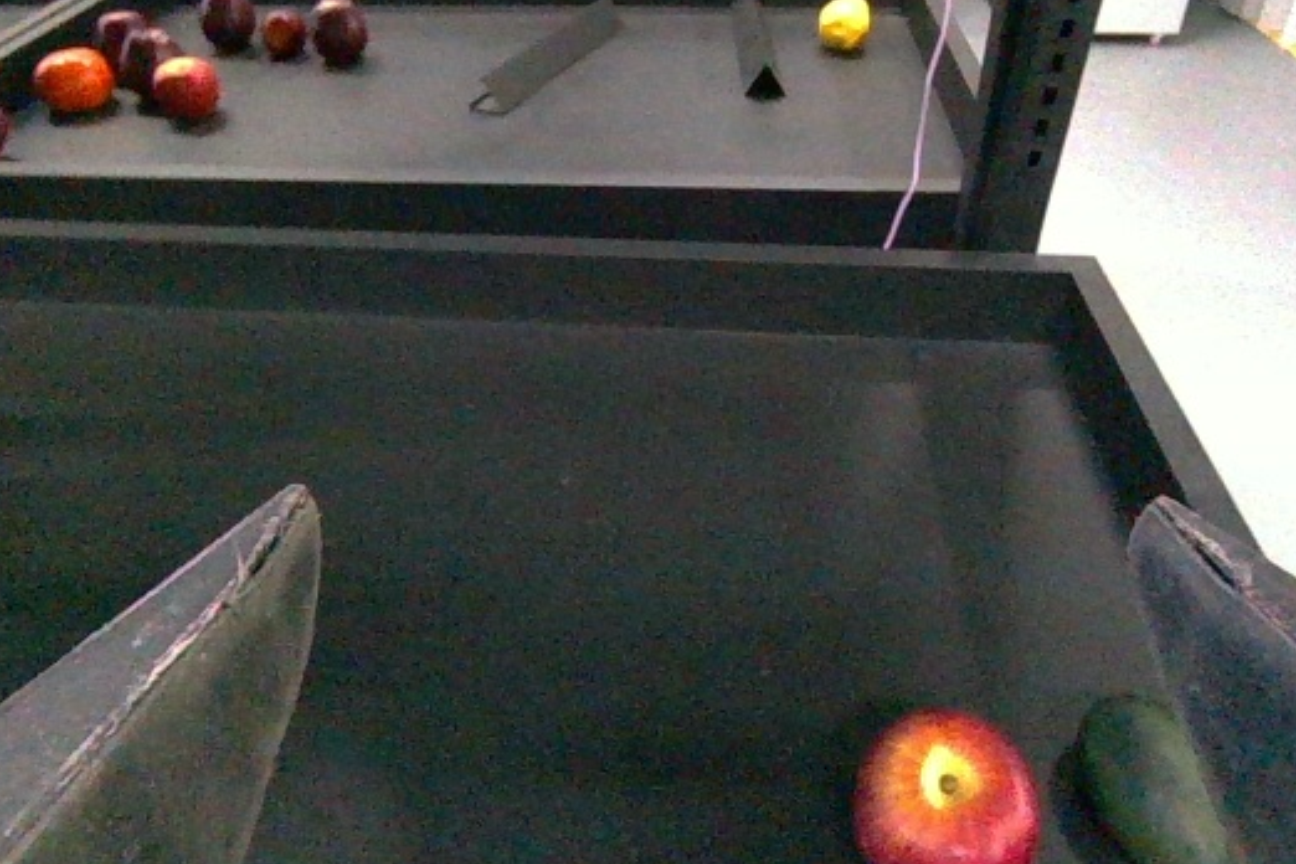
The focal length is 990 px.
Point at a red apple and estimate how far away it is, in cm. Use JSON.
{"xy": [944, 803], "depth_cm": 41.9}
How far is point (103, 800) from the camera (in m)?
0.07
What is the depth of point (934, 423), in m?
0.71
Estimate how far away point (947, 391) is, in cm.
74.3
